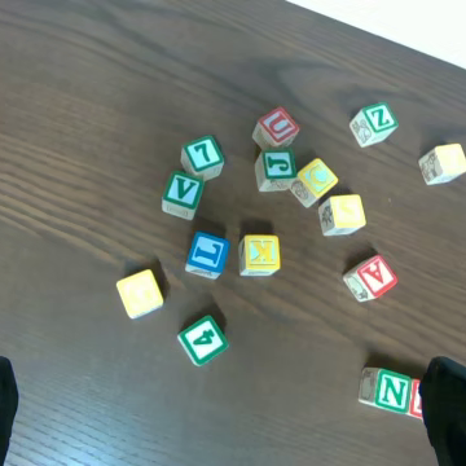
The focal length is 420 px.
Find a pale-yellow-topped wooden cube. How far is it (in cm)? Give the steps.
Location: (313, 181)
Endpoints: (296, 195), (328, 168)
Apparent span = √((328 - 296)² + (195 - 168)²) = 42 px
Actual span ≈ 3.8 cm
Depth = focal length × actual span / apparent span = 420 × 3.8 / 42 = 38.0 cm
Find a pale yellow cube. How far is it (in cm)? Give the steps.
Location: (259, 251)
Endpoints: (260, 234), (260, 275)
Apparent span = 275 - 234 = 41 px
Actual span ≈ 3.5 cm
Depth = focal length × actual span / apparent span = 420 × 3.5 / 41 = 35.9 cm
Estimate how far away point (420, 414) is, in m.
0.34
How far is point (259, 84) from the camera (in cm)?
44.4
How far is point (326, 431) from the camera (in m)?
0.36
